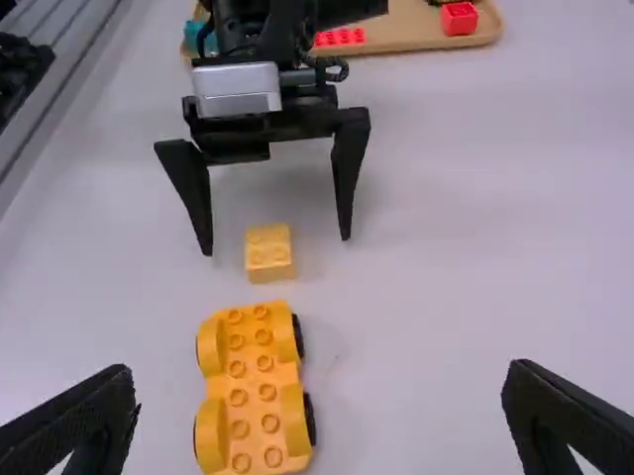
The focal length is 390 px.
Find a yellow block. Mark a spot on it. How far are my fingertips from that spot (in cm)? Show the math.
Where the fingertips would meet: at (321, 384), depth: about 9.5 cm
Yellow block: at (252, 429), depth: about 19.8 cm
Ahead = object depth - fingertip depth = 19.8 - 9.5 = 10.3 cm
Right of the fingertips: about -3.5 cm
Down from the fingertips: about 6.2 cm
Total distance = sqrt(ahead^2 + right^2 + down^2) = sqrt(10.3^2 + (-3.5)^2 + 6.2^2) = 12.5 cm
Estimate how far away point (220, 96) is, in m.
0.187
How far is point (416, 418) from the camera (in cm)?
21.5
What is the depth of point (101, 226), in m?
0.319
